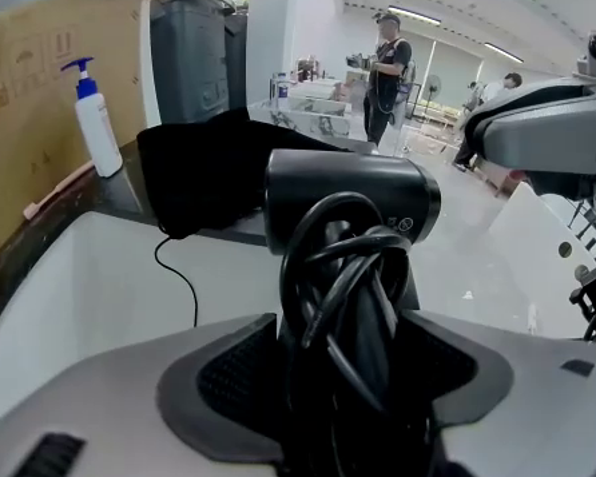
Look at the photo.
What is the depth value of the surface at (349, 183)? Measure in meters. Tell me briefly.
From the viewpoint of this photo, the surface at (349, 183) is 0.12 m away.
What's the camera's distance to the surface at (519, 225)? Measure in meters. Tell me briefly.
Looking through the camera, the surface at (519, 225) is about 1.05 m away.
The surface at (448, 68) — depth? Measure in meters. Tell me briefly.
Measured from the camera, the surface at (448, 68) is 3.00 m away.
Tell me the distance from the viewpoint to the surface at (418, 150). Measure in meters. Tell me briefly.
The surface at (418, 150) sits 2.66 m from the camera.
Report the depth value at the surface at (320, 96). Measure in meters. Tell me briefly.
In this image, the depth of the surface at (320, 96) is roughly 1.36 m.
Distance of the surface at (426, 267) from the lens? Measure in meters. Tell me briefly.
Along the camera's viewing axis, the surface at (426, 267) is 1.21 m out.
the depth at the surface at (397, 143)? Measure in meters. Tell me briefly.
Relative to the camera, the surface at (397, 143) sits at a depth of 2.78 m.
